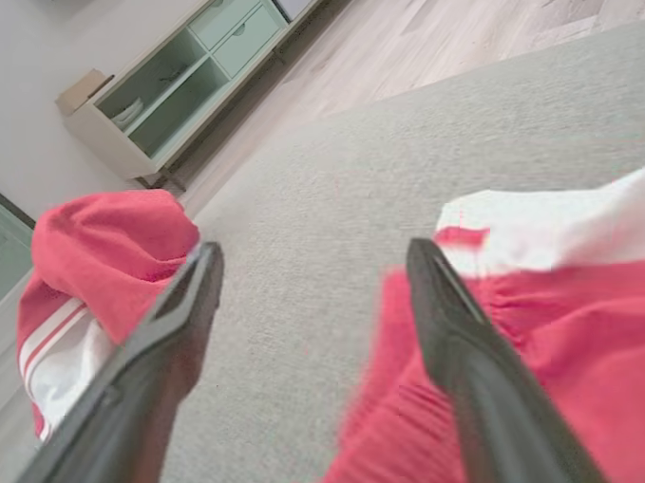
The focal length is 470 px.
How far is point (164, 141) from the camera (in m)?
2.054
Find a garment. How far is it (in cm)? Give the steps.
Location: (115, 238)
Edges: (18, 360), (153, 190)
Size in pixels = sqrt((153 - 18)^2 + (360 - 190)^2) = 217 px
True size ≈ 15.9 cm
Distance from the camera = focal length * true size / size in pixels = 470 * 15.9 / 217 = 34.4 cm
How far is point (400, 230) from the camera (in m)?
0.245
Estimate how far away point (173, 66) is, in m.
2.114
